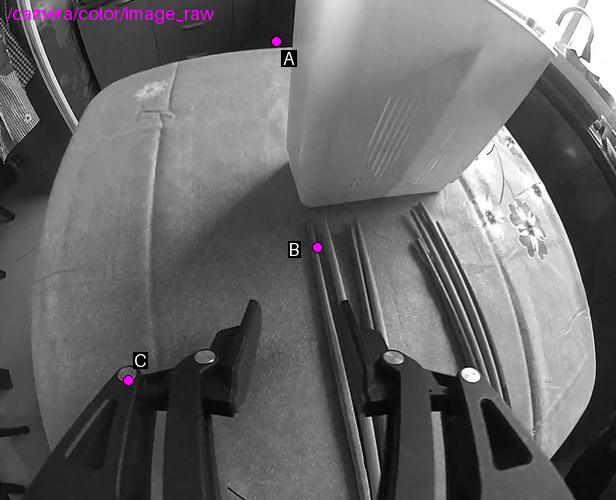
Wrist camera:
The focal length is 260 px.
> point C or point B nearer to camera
point C
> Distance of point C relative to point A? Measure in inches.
75.5 inches
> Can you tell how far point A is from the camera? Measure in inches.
52.3 inches
